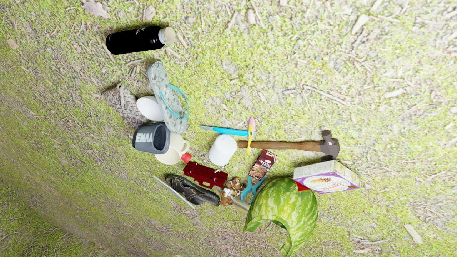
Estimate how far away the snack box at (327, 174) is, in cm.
99.9
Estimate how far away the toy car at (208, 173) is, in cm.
128.6
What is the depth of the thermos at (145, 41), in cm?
88.8
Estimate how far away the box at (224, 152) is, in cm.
112.9
